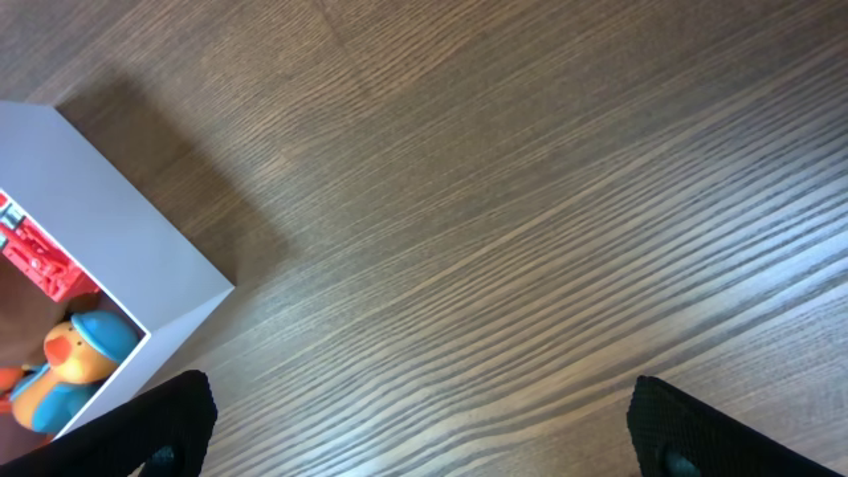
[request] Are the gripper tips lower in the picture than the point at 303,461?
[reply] No.
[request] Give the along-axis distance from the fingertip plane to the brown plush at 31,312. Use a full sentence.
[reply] Only counting the approach direction, the brown plush at 31,312 is forward of the fingertip plane by 0.171m.
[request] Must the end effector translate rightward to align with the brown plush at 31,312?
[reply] No
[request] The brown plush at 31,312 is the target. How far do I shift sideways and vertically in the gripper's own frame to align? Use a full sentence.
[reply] To center the brown plush at 31,312 on the tool axis, the gripper moves 0.269m left and 0.098m down.
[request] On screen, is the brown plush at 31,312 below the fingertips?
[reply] No.
